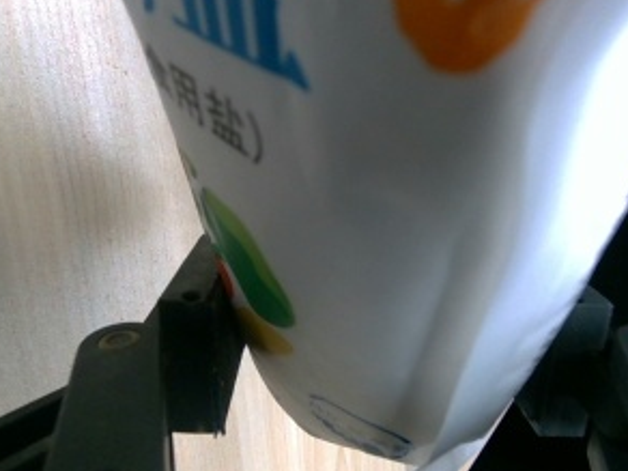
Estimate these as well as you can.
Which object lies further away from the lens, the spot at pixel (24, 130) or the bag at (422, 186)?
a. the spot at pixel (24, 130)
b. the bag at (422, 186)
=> a. the spot at pixel (24, 130)
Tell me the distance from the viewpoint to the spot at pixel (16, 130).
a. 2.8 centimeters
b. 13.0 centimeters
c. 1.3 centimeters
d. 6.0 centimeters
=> b. 13.0 centimeters
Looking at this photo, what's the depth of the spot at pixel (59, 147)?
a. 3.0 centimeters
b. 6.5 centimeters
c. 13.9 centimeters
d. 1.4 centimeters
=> c. 13.9 centimeters
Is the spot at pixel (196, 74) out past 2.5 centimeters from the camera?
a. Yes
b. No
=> a. Yes
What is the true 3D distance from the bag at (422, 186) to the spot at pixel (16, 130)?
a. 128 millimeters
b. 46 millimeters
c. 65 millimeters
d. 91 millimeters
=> a. 128 millimeters
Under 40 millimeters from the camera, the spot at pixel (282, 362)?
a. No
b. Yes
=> a. No
